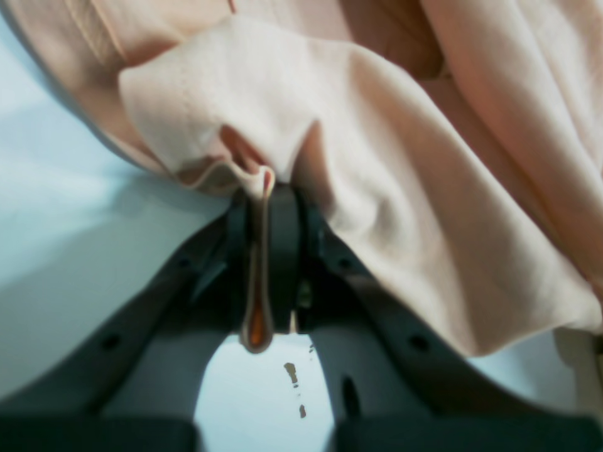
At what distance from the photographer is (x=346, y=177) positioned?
115 mm

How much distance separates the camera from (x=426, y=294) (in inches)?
5.37

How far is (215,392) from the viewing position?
0.114 meters

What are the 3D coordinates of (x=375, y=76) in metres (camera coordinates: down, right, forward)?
(-0.051, 0.025, 0.120)

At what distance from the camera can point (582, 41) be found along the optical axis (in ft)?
0.531

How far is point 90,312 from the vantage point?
96mm

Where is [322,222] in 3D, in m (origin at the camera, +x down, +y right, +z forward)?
(-0.001, 0.006, 0.101)

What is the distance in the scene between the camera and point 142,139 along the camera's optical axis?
3.89 inches

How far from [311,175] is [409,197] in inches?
1.65

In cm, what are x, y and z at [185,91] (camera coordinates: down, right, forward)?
(-3.8, -3.2, 9.3)

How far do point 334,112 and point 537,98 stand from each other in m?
0.081

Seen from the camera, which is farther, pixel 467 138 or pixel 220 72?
pixel 467 138

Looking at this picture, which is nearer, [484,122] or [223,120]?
[223,120]

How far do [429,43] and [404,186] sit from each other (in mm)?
63

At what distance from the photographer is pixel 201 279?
77 mm

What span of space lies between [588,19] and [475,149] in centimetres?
8.6

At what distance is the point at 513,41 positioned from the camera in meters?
0.133

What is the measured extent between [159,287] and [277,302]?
33 mm

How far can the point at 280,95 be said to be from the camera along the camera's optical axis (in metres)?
0.105

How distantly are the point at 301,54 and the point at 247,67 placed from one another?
2.1 cm
